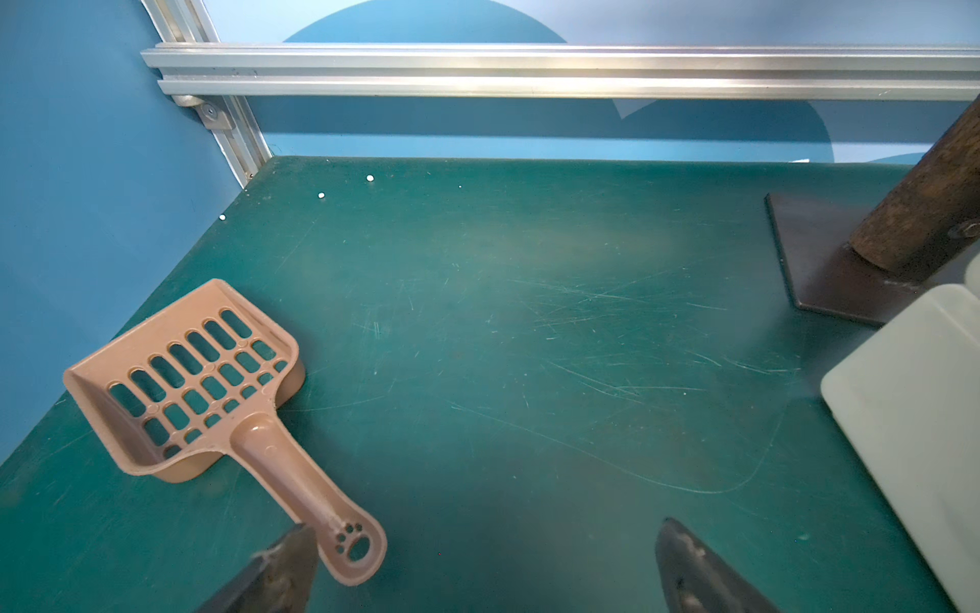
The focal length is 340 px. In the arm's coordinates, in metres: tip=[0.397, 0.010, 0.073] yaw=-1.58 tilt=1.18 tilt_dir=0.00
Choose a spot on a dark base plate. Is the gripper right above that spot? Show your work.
Dark base plate: at (827, 271)
Spot straight below the gripper: (485, 565)
Gap right in the image ≈ 0.246 m
Gap up in the image ≈ 0.167 m
Image right, in the arm's axes = (cos(yaw), sin(yaw)) = (cos(-1.58), sin(-1.58)) = (-0.009, -1.000)
Image up, in the arm's axes = (-sin(yaw), cos(yaw)) = (1.000, -0.009)
Move = gap right × image right + gap up × image up = 0.246 × (-0.009, -1.000) + 0.167 × (1.000, -0.009) = (0.165, -0.248) m
Target = tip + move = (0.397, 0.010) + (0.165, -0.248) = (0.562, -0.238) m
Length of the move = √(0.165² + (-0.248)²) = 0.298 m
Lined up (within 0.02 m)? 0.298 ≥ 0.02, so no
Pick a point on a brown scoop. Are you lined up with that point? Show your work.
Brown scoop: at (190, 382)
Spot straight below the gripper: (485, 565)
Gap right in the image ≈ -0.171 m
Gap up in the image ≈ 0.083 m
Image right, in the arm's axes = (cos(yaw), sin(yaw)) = (cos(-1.58), sin(-1.58)) = (-0.009, -1.000)
Image up, in the arm's axes = (-sin(yaw), cos(yaw)) = (1.000, -0.009)
Move = gap right × image right + gap up × image up = -0.171 × (-0.009, -1.000) + 0.083 × (1.000, -0.009) = (0.085, 0.170) m
Target = tip + move = (0.397, 0.010) + (0.085, 0.170) = (0.482, 0.180) m
Length of the move = √(0.085² + 0.170²) = 0.190 m
Lined up (within 0.02 m)? 0.190 ≥ 0.02, so no
